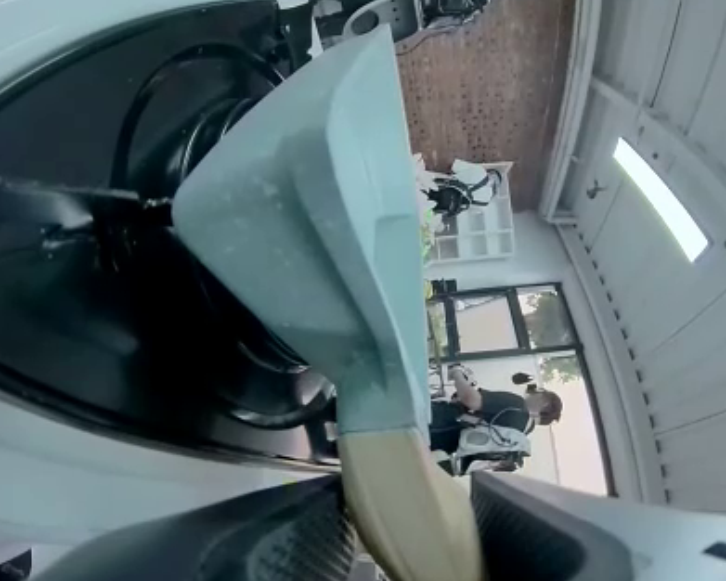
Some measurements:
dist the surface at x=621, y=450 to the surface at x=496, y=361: 1.61m
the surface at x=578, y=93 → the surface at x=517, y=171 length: 1.24m
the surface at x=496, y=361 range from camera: 2.81m
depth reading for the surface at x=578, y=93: 2.05m
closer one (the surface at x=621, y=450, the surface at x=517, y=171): The surface at x=621, y=450
